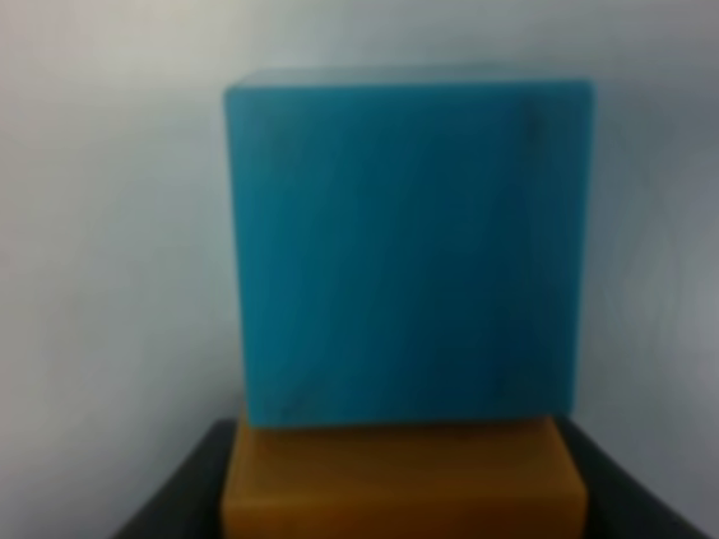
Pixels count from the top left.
In camera coordinates, point (70, 36) has a depth of 0.114 metres.
The orange block at (404, 495) has a depth from the camera of 0.087 metres.
The real-world distance between the orange block at (404, 495) and point (70, 36) is approximately 0.080 metres.
Relative to the camera, point (84, 46) sits at a depth of 0.114 metres.
Point (664, 56) sits 0.121 metres from the camera.
The real-world distance between point (253, 43) and point (18, 38) is approximately 0.034 metres.
The z-distance from the camera to point (18, 370) is 0.128 metres.
